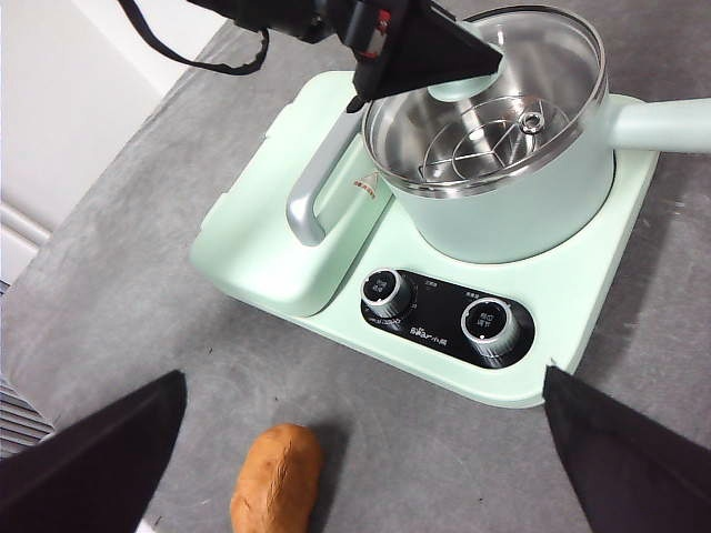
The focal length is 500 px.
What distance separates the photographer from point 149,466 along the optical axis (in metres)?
0.106

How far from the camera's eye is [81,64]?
139.1 cm

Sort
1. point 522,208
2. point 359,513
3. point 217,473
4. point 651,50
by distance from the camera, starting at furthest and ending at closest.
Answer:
point 651,50, point 217,473, point 359,513, point 522,208

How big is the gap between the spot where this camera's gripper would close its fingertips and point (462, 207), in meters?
0.204

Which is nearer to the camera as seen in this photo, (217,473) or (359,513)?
(359,513)

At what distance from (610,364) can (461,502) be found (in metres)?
0.136

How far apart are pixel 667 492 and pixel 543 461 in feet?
0.890

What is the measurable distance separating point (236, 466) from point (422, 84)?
1.120 ft

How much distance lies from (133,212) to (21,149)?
0.838 meters

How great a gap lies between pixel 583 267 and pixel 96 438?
11.94 inches

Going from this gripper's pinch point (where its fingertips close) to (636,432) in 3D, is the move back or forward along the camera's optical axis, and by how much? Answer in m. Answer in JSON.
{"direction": "back", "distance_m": 0.034}

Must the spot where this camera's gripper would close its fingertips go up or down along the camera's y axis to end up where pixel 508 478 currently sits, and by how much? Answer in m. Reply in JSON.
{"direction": "down", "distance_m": 0.110}

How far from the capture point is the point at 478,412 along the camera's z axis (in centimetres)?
36.1

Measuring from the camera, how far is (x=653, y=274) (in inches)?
14.03

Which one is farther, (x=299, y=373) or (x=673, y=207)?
(x=299, y=373)

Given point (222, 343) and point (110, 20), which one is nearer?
point (222, 343)

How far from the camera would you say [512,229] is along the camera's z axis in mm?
320

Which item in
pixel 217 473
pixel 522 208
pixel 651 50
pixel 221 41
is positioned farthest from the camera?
pixel 221 41

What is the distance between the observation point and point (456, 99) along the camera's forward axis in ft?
0.994

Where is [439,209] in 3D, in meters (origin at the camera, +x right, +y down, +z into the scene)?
(0.047, -0.035, 0.317)

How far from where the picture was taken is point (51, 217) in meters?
1.399

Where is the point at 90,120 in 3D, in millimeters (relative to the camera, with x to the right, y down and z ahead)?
(-781, -413, 1436)

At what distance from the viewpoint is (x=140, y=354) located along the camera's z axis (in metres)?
0.562

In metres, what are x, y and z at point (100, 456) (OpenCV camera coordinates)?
(-0.047, 0.034, 0.089)

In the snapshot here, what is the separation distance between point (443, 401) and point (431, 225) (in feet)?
0.439

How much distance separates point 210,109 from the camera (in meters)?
0.805

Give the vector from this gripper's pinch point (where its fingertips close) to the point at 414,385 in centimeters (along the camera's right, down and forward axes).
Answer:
(3.9, 6.6, 27.1)
